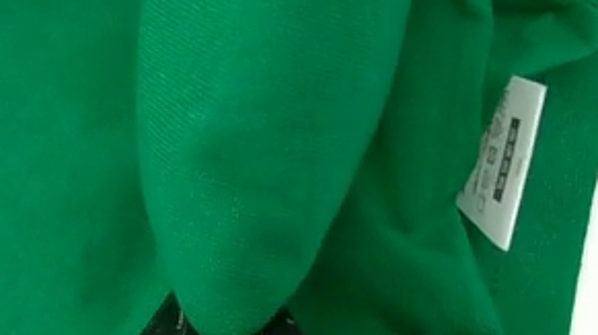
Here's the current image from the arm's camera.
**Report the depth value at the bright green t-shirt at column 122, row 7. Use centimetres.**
Approximately 16.2 cm

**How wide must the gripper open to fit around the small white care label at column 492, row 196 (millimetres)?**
Approximately 10 mm

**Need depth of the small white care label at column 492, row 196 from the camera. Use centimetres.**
Approximately 16.4 cm

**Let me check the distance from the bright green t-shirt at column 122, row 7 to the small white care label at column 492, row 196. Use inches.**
Approximately 3.3 in

